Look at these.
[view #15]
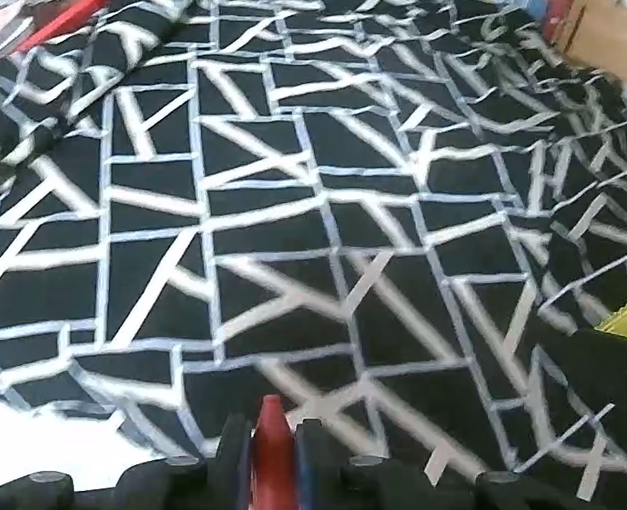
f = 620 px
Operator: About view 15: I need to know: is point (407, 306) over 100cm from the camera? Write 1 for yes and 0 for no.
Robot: 0
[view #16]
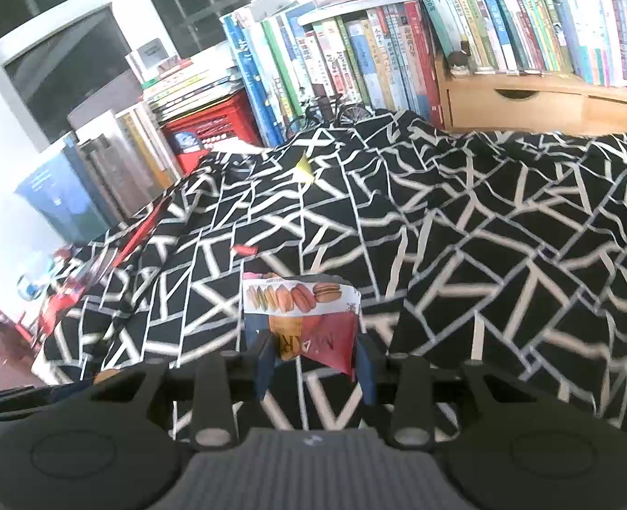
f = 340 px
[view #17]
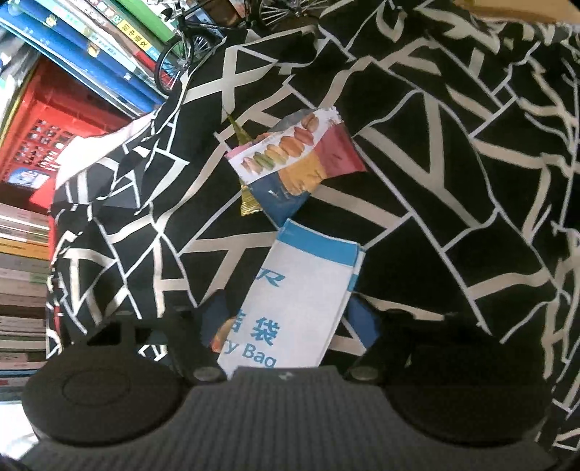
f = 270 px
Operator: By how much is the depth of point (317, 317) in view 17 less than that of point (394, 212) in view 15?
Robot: 29.2cm
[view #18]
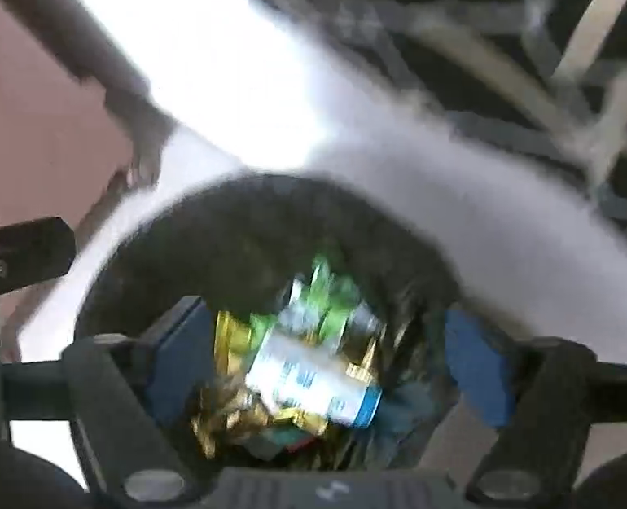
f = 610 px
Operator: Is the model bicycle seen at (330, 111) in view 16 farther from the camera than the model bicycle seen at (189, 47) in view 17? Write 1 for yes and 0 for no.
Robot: 1
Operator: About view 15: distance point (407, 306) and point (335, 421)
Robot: 9.7cm
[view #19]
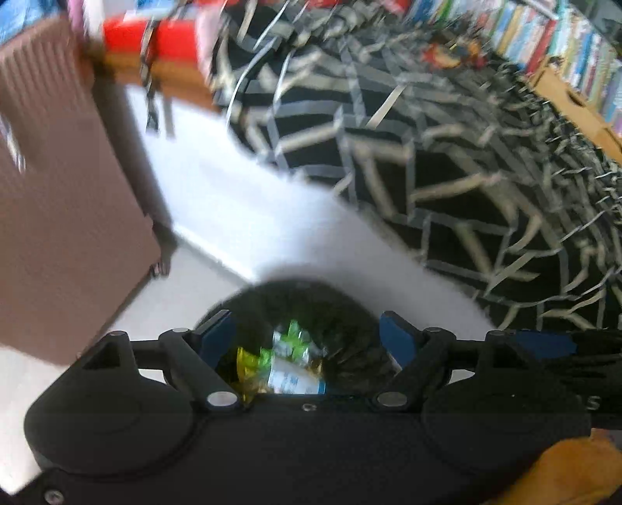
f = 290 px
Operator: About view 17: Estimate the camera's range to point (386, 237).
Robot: 15.8cm
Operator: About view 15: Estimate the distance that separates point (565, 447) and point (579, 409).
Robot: 3.2cm
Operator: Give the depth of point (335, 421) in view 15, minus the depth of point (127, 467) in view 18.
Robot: 26.9cm
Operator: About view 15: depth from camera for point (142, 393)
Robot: 33.3cm
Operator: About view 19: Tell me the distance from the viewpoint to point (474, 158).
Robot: 25.3cm
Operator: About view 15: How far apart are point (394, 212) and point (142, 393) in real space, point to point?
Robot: 22.1cm
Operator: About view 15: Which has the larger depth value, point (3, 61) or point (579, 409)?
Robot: point (3, 61)
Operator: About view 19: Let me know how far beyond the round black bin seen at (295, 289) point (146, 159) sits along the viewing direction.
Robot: 14.3cm
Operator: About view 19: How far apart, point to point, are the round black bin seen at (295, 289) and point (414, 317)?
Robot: 23.2cm
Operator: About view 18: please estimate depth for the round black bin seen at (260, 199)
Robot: 49.4cm
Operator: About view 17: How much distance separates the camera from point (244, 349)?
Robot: 16.0cm
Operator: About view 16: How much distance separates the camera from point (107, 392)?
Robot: 6.8cm
